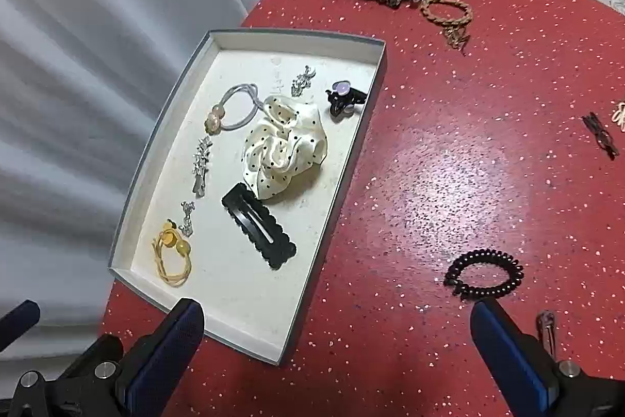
Any cream dotted scrunchie in view? Answer yes or no.
Yes

Point to a shallow grey box.
(345, 169)

Point to a small metal clip.
(547, 329)

Point to the black scalloped clip, then give the depth in cm.
(259, 226), 26.8 cm

